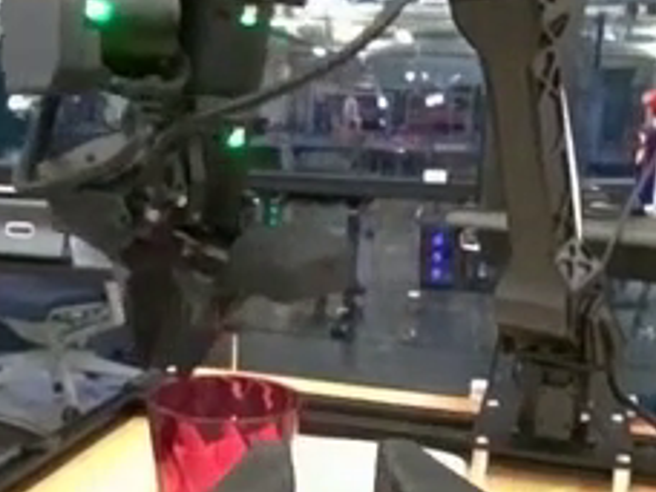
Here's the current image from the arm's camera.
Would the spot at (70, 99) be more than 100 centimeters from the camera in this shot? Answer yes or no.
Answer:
No.
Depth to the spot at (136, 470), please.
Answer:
Approximately 70.2 centimeters.
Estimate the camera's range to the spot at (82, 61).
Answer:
Approximately 40.4 centimeters.
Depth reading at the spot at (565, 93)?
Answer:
Approximately 65.6 centimeters.
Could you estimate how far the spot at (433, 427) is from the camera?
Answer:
Approximately 79.9 centimeters.
